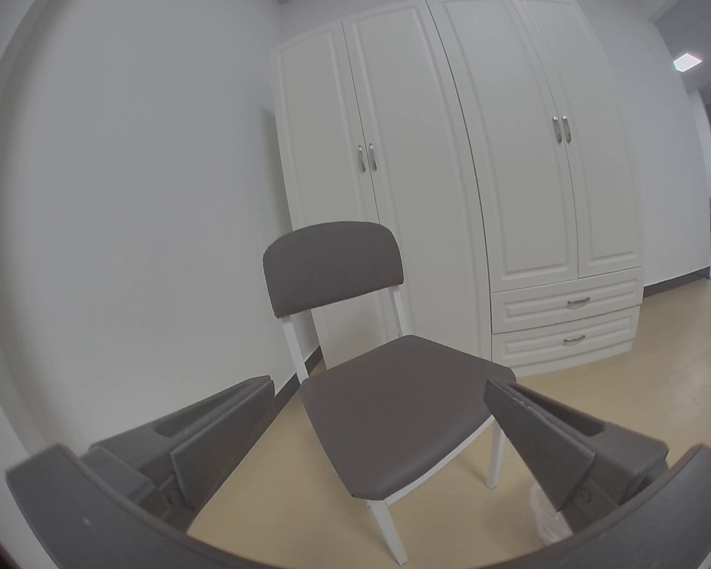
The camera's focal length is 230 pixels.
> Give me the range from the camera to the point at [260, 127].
About 43.6 in from the camera.
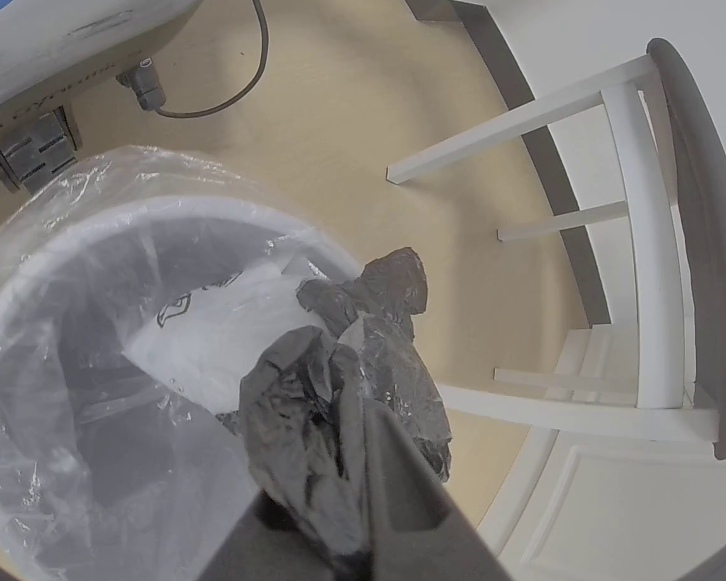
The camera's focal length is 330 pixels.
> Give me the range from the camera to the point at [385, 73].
About 22.0 in from the camera.
